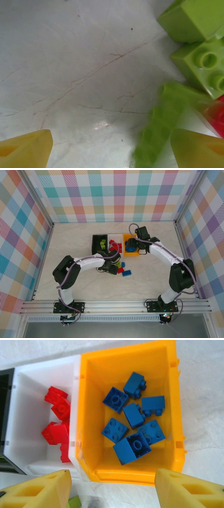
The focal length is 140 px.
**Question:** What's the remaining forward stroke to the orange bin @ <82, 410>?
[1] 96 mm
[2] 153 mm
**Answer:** 1

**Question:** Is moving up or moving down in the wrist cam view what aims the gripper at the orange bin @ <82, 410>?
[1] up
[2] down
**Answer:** 1

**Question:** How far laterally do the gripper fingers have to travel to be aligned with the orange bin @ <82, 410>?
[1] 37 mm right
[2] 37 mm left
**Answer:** 2

